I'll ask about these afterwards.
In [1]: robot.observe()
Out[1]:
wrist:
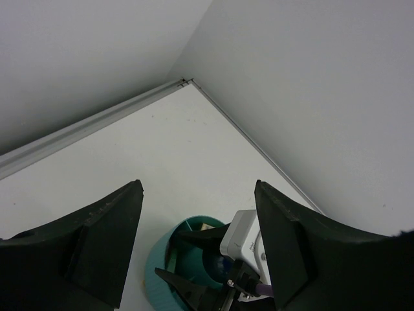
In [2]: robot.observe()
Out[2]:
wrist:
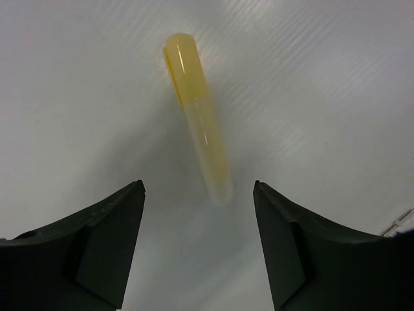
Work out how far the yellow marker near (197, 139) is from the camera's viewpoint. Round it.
0.18 m
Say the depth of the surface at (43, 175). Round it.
0.19 m
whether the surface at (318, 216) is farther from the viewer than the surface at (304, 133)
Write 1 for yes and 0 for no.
0
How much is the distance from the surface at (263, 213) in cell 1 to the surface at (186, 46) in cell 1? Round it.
0.79 m
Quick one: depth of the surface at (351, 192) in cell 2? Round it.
0.20 m
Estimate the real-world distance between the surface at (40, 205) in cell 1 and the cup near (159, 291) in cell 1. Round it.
0.21 m
